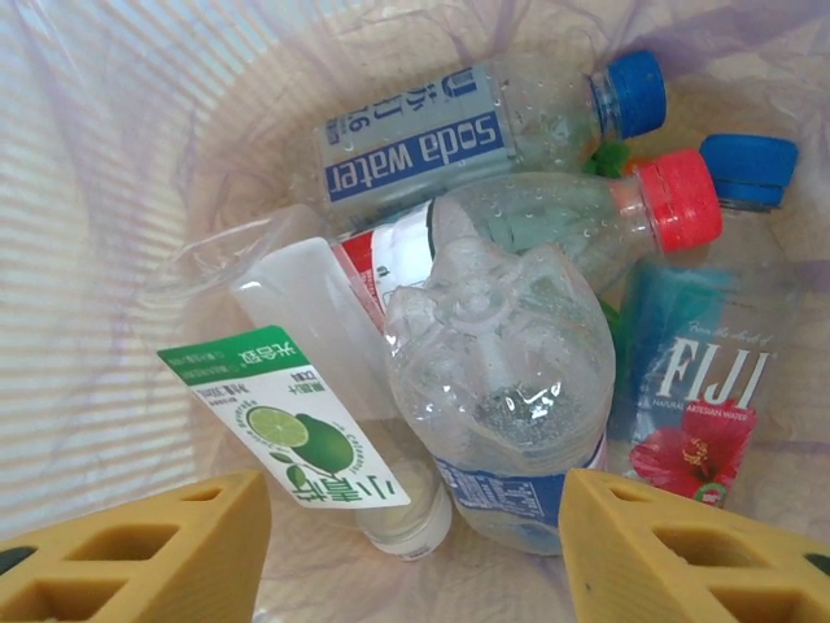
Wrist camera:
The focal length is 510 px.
### where's the red-capped bottle near (584, 214) from the tool tip, lateral vertical and depth
6 cm right, 2 cm up and 10 cm forward.

### pointing line of jaws within 5 cm of the pink liner near (104, 195)
Return a boolean.
False

### please estimate depth for the pink liner near (104, 195)
15 cm.

